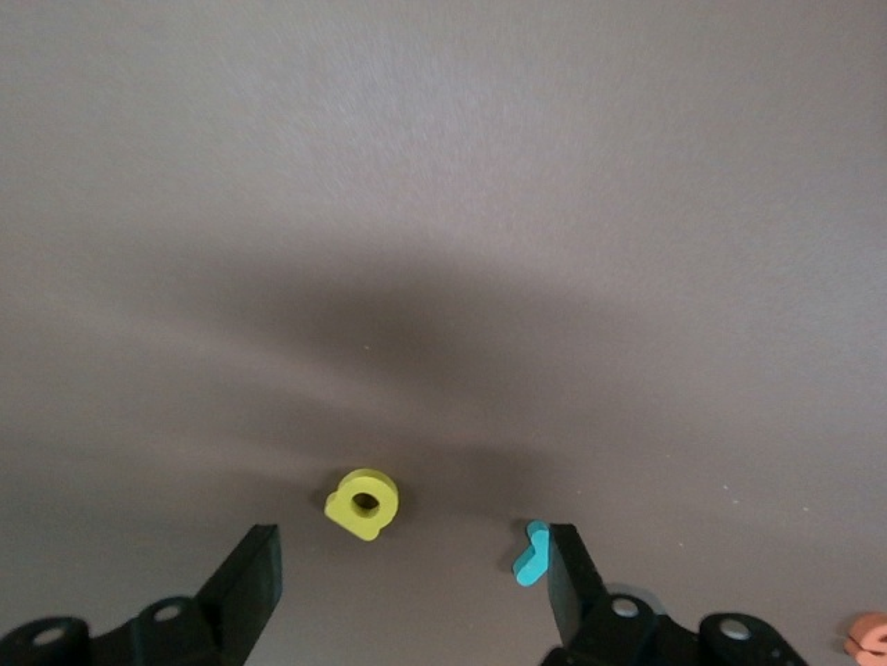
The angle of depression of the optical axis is 76 degrees.
